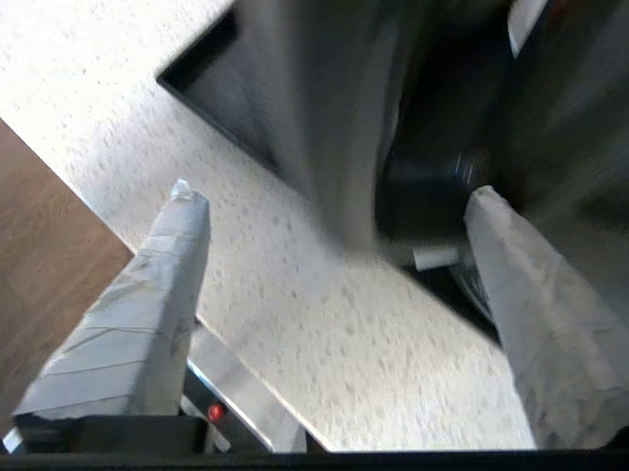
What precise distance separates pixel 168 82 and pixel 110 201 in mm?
82

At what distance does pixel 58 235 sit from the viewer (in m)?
1.01

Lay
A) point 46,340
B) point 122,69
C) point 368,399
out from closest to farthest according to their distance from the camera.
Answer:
1. point 368,399
2. point 122,69
3. point 46,340

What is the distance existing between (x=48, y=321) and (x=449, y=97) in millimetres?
1042

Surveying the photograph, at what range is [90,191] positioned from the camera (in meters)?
0.26

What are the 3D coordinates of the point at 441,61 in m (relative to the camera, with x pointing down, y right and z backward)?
(-0.102, 0.074, -0.246)

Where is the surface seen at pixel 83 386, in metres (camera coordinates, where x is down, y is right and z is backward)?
(0.023, -0.035, -0.063)

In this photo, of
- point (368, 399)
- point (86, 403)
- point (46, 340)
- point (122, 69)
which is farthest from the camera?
point (46, 340)

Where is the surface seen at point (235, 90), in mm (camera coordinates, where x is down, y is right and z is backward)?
(-91, -50, -262)

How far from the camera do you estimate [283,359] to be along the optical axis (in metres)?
0.22

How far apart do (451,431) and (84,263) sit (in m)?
0.99

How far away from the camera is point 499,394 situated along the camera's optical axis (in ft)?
0.68

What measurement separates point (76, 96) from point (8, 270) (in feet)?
3.13

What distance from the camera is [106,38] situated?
11.37 inches

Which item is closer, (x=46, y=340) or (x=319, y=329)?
(x=319, y=329)

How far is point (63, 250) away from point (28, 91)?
0.84m

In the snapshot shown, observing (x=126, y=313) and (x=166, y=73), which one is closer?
(x=126, y=313)

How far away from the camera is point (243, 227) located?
0.800 feet

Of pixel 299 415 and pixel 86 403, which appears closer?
pixel 86 403

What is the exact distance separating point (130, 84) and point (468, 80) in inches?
8.44

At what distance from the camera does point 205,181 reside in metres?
0.25

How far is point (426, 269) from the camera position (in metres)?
0.22

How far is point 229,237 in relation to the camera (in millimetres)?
243
